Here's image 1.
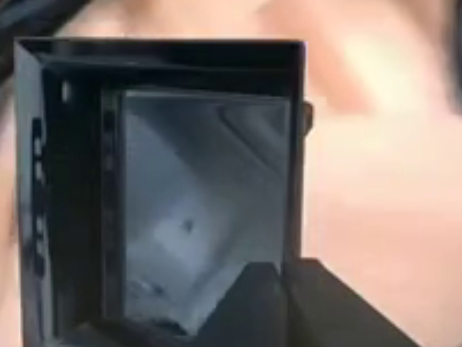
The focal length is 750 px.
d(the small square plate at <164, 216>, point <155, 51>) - 3cm.
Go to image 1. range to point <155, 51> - 12cm.
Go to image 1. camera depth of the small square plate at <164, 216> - 13cm.
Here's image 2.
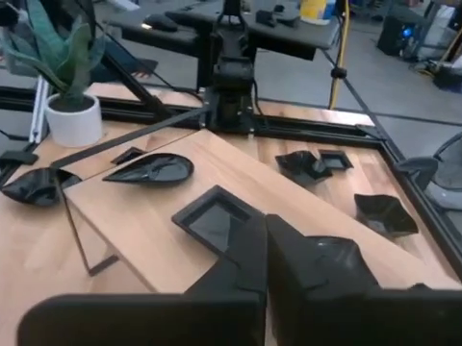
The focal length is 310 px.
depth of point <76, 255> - 41cm.
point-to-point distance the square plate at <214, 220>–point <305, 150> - 40cm.
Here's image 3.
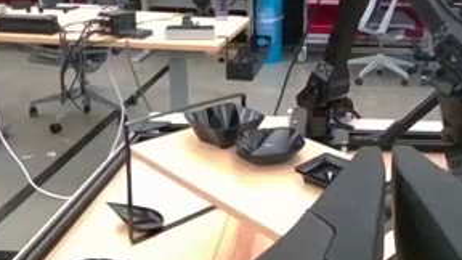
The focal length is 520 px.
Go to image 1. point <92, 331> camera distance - 14cm.
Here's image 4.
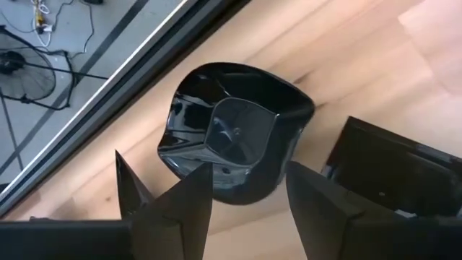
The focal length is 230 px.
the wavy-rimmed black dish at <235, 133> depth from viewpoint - 13cm.
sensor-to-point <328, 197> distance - 7cm.
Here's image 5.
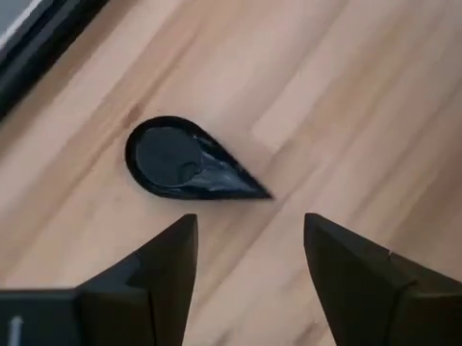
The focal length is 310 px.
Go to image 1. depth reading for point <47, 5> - 60cm.
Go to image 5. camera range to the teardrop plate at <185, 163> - 19cm.
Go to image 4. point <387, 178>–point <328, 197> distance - 7cm.
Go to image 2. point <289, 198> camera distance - 34cm.
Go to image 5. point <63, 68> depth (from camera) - 21cm.
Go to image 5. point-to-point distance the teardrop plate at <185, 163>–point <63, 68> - 11cm.
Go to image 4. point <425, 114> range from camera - 11cm.
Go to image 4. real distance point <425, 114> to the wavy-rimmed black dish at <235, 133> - 9cm.
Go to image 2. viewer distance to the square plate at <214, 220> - 27cm.
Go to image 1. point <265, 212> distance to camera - 12cm.
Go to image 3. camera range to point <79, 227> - 84cm.
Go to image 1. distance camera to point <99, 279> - 14cm.
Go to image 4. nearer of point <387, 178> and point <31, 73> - Point <387, 178>.
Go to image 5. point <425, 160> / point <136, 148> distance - 19cm.
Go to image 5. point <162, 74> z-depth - 21cm.
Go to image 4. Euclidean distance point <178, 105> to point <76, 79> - 200cm.
